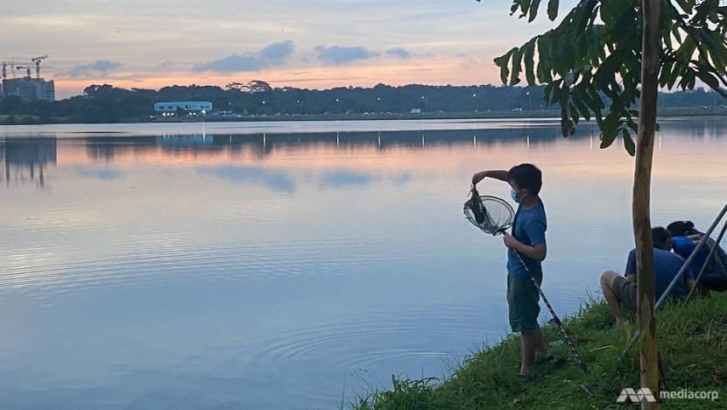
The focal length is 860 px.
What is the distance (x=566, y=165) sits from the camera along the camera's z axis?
76.7 ft

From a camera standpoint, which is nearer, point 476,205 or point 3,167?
point 476,205

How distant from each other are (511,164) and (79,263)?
1537 centimetres

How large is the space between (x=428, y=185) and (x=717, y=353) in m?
14.0

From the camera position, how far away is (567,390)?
4.72m

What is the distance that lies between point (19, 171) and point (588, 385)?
76.3 ft

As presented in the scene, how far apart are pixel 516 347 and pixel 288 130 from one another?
65126 mm

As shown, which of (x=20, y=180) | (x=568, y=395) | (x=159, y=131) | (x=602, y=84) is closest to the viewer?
(x=602, y=84)

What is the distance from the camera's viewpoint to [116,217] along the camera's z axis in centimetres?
1466

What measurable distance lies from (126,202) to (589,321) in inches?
476

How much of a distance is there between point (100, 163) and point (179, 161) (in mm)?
2525

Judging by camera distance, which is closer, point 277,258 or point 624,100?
point 624,100

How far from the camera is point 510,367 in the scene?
5359 millimetres

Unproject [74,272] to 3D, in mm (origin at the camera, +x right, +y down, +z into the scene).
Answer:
(-3398, 799, 10102)

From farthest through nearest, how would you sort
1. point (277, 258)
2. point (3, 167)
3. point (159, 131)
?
point (159, 131) → point (3, 167) → point (277, 258)

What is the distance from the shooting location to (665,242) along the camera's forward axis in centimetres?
618

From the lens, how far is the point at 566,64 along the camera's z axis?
3566mm

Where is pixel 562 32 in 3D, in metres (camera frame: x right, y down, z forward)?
(0.86, -0.74, 3.70)

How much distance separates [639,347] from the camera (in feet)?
11.4

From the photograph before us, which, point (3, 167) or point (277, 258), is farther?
point (3, 167)

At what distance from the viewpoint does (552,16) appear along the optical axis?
12.2 ft

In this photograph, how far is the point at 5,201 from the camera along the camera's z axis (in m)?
17.5

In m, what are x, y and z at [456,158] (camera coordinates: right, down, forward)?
(3.00, -1.51, 27.61)
